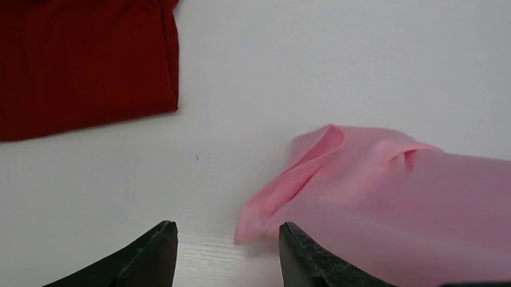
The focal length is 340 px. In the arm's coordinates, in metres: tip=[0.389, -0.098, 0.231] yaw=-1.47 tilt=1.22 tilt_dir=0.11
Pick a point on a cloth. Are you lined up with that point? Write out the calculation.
Cloth: pixel (72, 52)
Where the gripper would land, going straight down: (243, 274)
Offset right in the image ≈ -0.199 m
Offset up in the image ≈ 0.256 m
Image right, in the arm's axes = (cos(yaw), sin(yaw)) = (cos(-1.47), sin(-1.47)) = (0.101, -0.995)
Image up, in the arm's axes = (-sin(yaw), cos(yaw)) = (0.995, 0.101)
Move = offset right × image right + offset up × image up = -0.199 × (0.101, -0.995) + 0.256 × (0.995, 0.101) = (0.235, 0.224) m
Goal = tip + move = (0.389, -0.098) + (0.235, 0.224) = (0.624, 0.126) m
Length of the move = √(0.235² + 0.224²) = 0.325 m
Lined up (within 0.02 m)? 0.325 ≥ 0.02, so no
